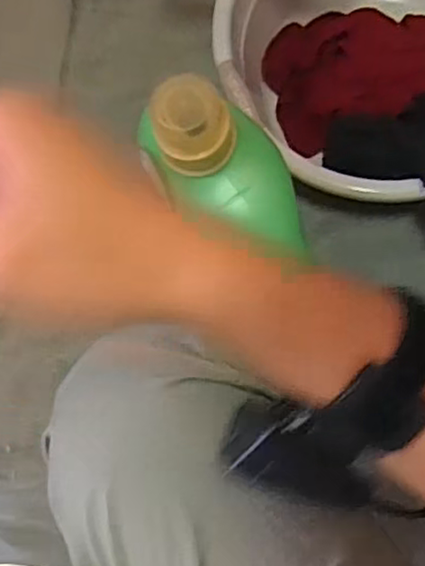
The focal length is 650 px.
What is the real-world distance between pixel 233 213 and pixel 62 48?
20.07 inches

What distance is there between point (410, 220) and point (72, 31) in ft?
1.733

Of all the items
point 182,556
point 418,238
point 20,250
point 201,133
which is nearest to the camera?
point 20,250

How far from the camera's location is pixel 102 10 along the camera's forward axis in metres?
0.960

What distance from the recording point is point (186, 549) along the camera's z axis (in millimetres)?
304

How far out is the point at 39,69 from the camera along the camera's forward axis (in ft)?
2.862

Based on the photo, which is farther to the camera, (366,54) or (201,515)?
(366,54)

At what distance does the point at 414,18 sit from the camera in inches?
32.81

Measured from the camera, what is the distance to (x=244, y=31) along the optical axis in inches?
31.13

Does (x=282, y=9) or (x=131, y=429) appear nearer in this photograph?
(x=131, y=429)

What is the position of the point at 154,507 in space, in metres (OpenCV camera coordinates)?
(-0.028, 0.109, 0.307)

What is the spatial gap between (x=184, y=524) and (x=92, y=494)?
1.88 inches

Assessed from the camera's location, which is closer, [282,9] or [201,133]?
[201,133]

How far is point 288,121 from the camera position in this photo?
85.8 cm

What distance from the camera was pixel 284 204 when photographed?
1.847ft

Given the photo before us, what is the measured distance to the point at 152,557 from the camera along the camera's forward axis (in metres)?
0.309

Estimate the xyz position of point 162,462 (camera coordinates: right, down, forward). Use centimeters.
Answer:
(-2.5, 8.8, 31.2)

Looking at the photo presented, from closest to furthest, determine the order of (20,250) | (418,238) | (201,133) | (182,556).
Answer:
(20,250) < (182,556) < (201,133) < (418,238)

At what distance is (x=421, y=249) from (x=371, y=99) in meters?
0.209

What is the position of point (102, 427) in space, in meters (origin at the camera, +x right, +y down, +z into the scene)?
(-0.054, 0.072, 0.317)

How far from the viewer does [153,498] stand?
12.11 inches

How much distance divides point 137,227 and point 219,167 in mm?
338

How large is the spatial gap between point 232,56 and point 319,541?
570 millimetres
